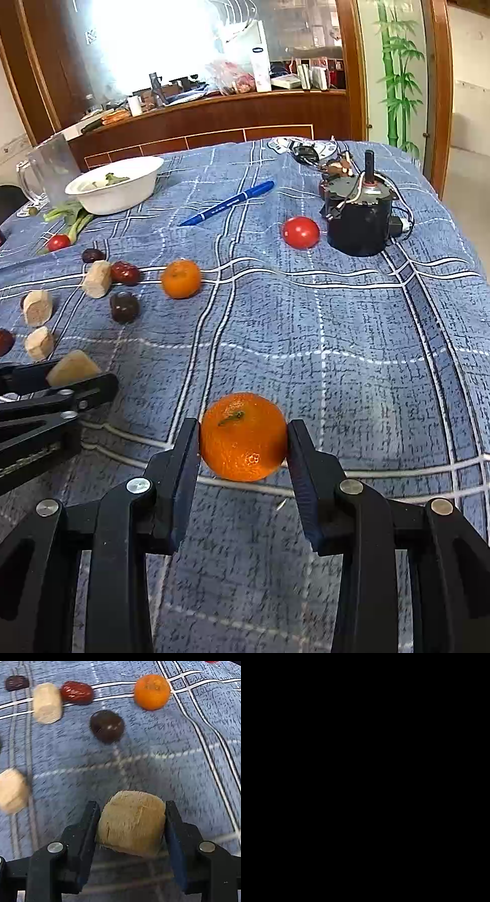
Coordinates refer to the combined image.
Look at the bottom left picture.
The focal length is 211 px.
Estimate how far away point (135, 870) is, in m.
0.11
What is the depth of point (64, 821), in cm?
13.1
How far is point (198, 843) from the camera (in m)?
0.08
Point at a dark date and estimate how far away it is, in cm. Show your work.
Pixel: (107, 726)
Edges: (95, 713), (119, 739)
Size in pixels = √((119 - 95)² + (739 - 713)²) = 35 px
Real size ≈ 2.8 cm
Depth = focal length · real size / size in pixels = 211 · 2.8 / 35 = 16.9 cm
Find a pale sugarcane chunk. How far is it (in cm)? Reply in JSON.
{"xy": [130, 828], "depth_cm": 9.4}
